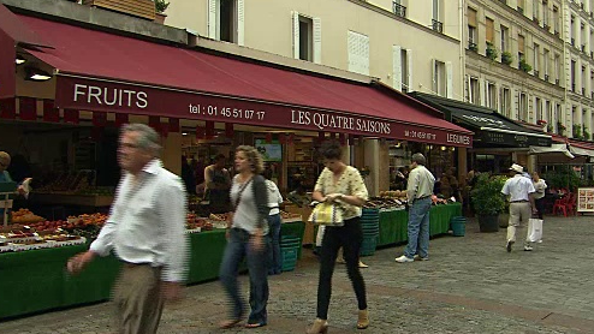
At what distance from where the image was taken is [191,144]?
11682mm

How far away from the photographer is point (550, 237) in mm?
13499

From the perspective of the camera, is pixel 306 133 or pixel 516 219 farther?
pixel 306 133

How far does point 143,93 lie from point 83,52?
124cm

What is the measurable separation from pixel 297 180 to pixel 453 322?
8.89 metres

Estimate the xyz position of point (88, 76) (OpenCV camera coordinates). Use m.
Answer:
(-2.27, -0.99, 6.34)

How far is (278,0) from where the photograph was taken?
13313 mm

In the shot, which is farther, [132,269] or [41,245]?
[41,245]

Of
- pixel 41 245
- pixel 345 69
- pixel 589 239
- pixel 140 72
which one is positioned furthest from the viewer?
pixel 345 69

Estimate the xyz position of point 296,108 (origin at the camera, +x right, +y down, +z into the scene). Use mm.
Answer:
(-12, -907, 9190)

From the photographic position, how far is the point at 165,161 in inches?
419

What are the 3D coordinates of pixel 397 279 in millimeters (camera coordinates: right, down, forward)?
(1329, 1490, 7963)

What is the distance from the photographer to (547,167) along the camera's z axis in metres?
30.5

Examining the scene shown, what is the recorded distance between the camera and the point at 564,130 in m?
33.0

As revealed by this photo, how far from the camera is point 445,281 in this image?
7.81 metres

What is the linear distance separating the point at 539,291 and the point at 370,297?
215cm

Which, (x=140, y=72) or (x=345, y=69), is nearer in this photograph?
(x=140, y=72)

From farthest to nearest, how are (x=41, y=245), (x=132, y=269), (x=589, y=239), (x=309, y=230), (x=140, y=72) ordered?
(x=589, y=239)
(x=309, y=230)
(x=140, y=72)
(x=41, y=245)
(x=132, y=269)

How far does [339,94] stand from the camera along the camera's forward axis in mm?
12917

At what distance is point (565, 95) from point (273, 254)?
3024 centimetres

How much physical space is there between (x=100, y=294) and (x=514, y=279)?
5.31m

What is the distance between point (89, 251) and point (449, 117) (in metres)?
14.2

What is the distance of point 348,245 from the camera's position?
17.3 feet
